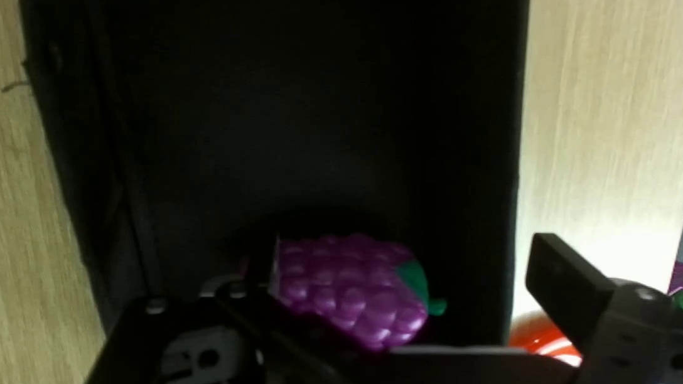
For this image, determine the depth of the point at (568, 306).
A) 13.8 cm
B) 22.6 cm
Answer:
A
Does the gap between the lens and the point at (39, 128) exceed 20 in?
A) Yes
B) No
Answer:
B
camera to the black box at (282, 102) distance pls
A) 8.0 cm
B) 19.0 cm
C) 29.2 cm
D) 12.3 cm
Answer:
B
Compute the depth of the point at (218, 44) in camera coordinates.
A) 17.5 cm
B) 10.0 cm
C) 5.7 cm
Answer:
A
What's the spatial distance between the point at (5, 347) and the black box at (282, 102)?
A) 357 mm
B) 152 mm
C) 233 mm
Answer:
B
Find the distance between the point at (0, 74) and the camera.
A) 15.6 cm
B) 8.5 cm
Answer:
A
